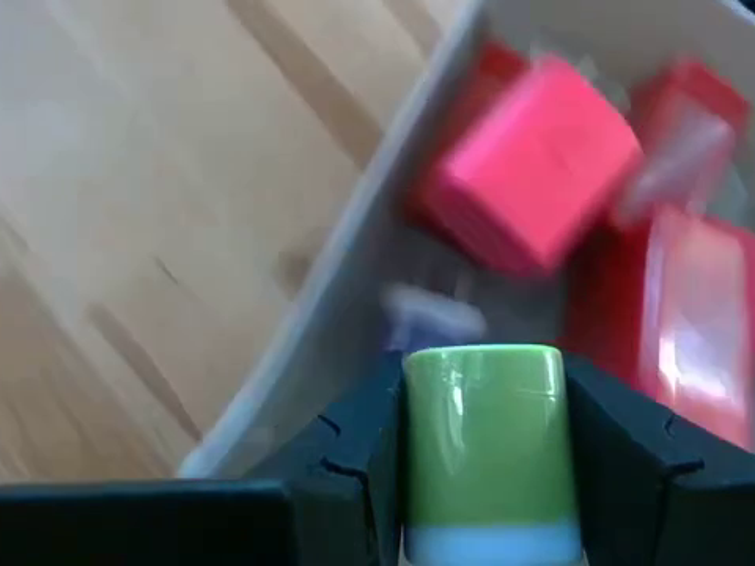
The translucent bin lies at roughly 15.7 cm from the camera.
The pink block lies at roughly 11.2 cm from the camera.
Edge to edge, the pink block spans 4.8 cm.
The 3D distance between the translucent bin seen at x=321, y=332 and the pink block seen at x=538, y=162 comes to 8.4 cm.
